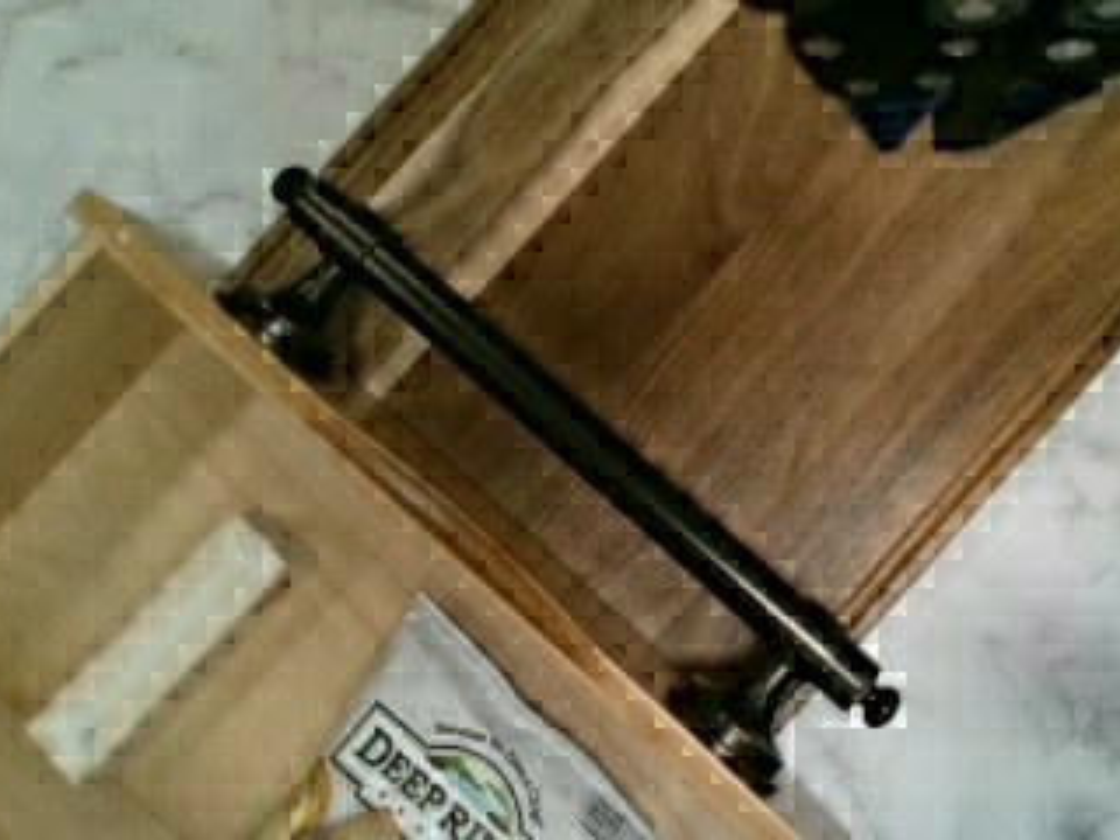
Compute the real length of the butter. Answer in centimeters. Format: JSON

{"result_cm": 11.7}

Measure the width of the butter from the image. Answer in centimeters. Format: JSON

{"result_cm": 2.9}

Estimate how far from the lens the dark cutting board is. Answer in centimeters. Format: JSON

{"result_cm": 46.4}

